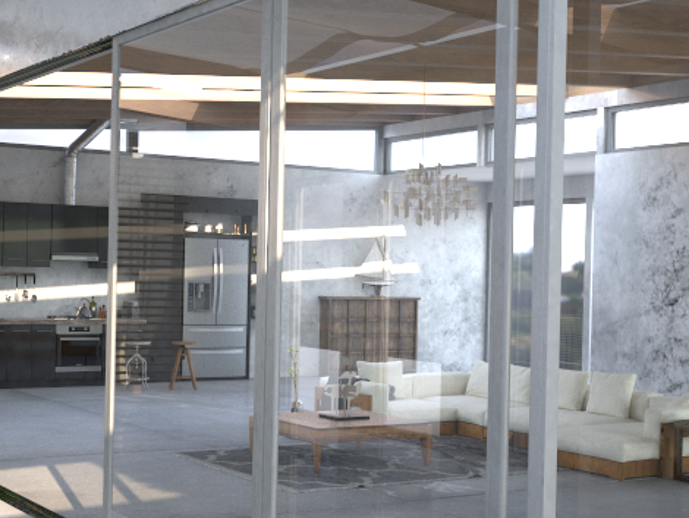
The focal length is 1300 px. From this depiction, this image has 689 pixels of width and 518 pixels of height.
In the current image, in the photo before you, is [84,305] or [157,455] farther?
[84,305]

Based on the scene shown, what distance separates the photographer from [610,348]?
3.74 metres

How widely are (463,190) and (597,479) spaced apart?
1053 millimetres

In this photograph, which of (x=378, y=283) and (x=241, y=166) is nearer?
(x=378, y=283)

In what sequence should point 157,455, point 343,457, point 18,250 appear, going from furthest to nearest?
point 18,250 → point 157,455 → point 343,457

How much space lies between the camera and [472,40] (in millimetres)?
4225

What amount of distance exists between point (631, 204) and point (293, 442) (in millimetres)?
2037

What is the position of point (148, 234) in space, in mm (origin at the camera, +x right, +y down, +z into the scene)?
(-968, -123, 6553)

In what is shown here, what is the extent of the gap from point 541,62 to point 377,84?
95 cm

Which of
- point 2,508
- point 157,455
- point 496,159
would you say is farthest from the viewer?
point 2,508

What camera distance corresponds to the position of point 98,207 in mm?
17043

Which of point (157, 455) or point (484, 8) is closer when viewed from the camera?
point (484, 8)

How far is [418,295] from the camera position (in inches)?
176

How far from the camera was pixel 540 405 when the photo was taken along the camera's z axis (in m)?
3.86

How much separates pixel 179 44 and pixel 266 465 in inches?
83.5

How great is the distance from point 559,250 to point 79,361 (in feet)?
44.1

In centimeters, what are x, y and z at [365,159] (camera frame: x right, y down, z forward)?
(8, -37, 478)

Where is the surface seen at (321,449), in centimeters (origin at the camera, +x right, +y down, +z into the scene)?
(-9, 73, 501)

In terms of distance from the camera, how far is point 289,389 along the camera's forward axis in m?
5.25

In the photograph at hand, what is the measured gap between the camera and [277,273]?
17.6ft

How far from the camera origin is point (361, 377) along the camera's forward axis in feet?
15.7

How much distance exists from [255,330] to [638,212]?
2248 mm

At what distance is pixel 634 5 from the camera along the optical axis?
369 cm
